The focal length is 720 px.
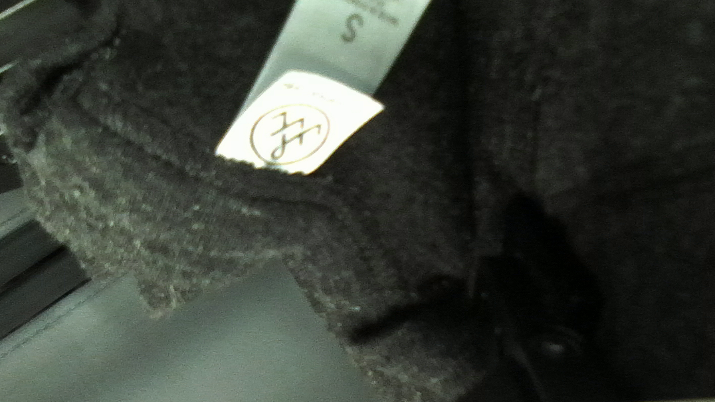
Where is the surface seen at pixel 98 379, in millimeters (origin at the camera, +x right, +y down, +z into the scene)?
(-138, 95, 367)

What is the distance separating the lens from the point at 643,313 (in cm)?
11.8

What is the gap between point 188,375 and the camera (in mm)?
383

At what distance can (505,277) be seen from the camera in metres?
0.138

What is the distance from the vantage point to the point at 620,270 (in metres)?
0.120

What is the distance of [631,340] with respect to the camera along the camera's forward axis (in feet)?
0.393

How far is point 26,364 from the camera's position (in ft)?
1.175

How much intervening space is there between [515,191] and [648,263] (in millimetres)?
28

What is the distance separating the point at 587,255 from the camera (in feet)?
0.415

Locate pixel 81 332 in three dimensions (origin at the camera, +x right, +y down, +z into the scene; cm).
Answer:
(-15.0, 7.1, 37.4)

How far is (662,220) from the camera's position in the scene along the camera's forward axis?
114 mm

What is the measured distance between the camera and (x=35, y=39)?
0.177 meters

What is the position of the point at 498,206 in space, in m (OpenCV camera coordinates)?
(0.027, 0.001, 0.140)

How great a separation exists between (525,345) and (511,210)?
1.43 inches

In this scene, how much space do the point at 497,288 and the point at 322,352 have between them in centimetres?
29.2
